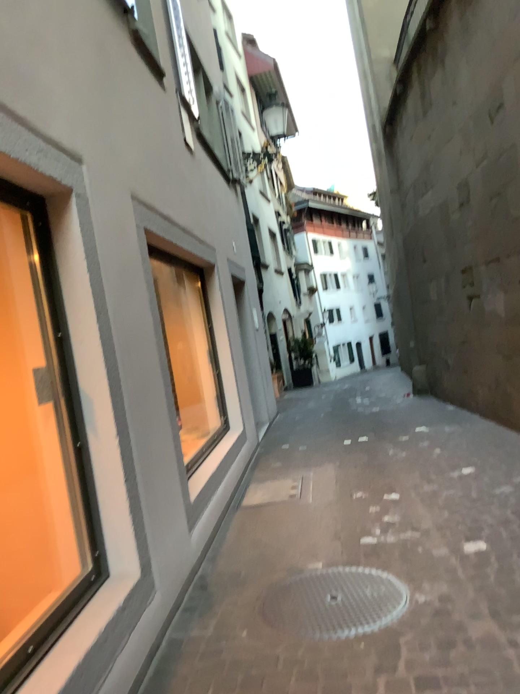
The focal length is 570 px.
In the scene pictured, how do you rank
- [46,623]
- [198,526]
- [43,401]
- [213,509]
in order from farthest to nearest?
[213,509] > [198,526] > [43,401] > [46,623]

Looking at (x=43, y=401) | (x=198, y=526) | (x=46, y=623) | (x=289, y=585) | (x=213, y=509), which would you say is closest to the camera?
(x=46, y=623)

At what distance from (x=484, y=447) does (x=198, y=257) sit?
2.89 meters

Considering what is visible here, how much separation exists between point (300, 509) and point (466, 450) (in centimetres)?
167

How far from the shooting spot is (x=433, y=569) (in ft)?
9.32

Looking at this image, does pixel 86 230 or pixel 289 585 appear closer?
pixel 86 230

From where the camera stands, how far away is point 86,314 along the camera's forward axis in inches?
98.7

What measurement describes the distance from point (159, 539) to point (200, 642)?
492 mm

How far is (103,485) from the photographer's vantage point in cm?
252

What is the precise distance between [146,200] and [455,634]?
2817 mm

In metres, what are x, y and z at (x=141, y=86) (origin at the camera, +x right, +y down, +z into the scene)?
(-0.79, -1.69, 3.84)

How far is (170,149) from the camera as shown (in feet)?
14.8

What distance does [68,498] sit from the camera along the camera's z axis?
2516 mm

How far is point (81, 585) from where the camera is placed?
2.25 m

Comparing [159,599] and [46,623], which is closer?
[46,623]

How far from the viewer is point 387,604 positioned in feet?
8.46

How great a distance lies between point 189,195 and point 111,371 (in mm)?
2787

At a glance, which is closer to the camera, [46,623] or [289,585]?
[46,623]

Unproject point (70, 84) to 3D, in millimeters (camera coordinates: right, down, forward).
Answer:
(-838, -1135, 2555)

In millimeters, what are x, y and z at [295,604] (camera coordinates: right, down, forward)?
(171, 1242, 2693)

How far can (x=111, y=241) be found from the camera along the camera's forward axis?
281 cm

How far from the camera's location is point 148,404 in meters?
2.86

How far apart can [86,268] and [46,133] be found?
1.88 ft
